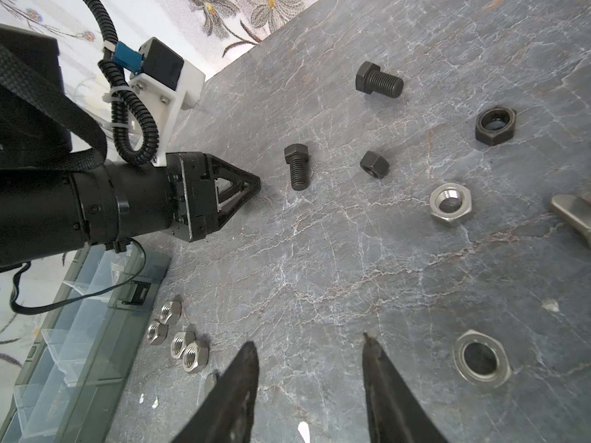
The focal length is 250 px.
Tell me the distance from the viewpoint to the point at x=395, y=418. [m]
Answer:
Around 0.062 m
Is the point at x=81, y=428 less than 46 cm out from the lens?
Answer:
Yes
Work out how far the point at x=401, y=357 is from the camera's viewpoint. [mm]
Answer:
Around 154 mm
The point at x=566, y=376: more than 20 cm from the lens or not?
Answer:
No
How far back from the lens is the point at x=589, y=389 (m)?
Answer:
Around 0.105 m
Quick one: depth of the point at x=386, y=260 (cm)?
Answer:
Around 17.7 cm
